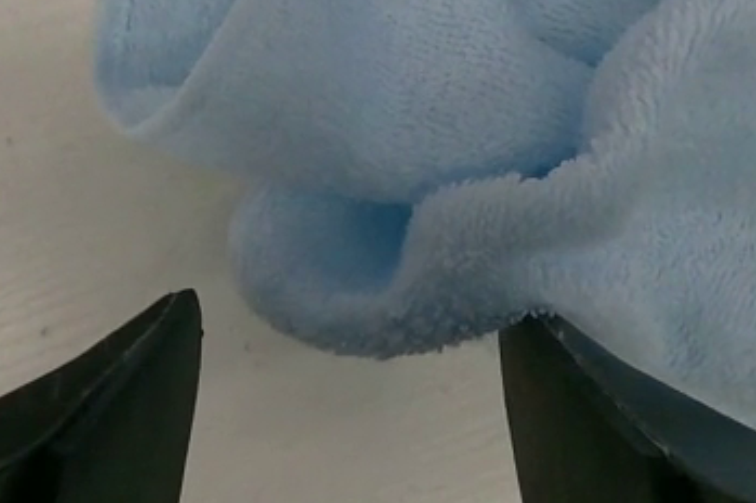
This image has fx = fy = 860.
* **fingertip-to-blue towel located at column 603, row 3 distance:** 90 millimetres
